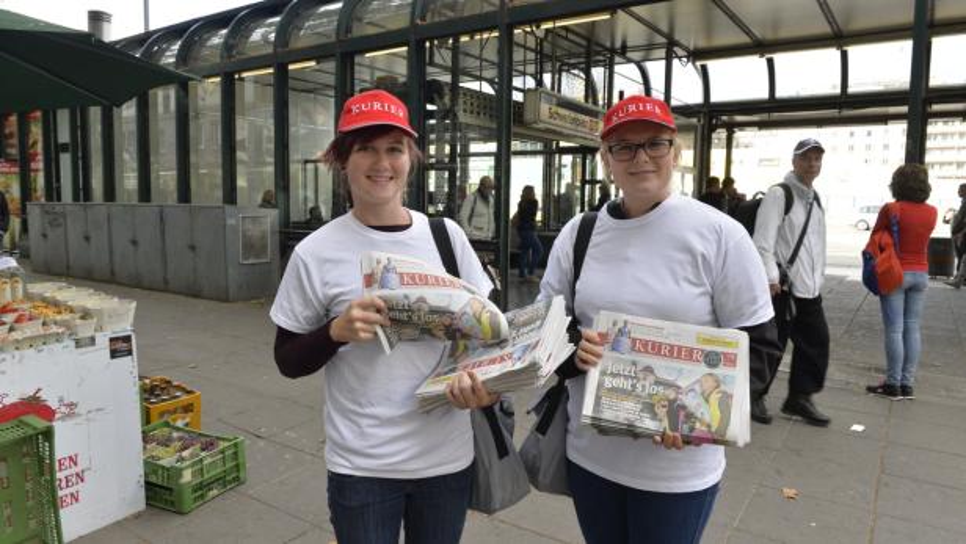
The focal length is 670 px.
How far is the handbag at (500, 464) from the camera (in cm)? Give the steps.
Opposite edges: (501, 399), (500, 511)
True size ~ 30.6 cm
Apparent size = sqrt((501 - 500)**2 + (511 - 399)**2) = 112 px
Depth = focal length * true size / apparent size = 670 * 30.6 / 112 = 183.1 cm
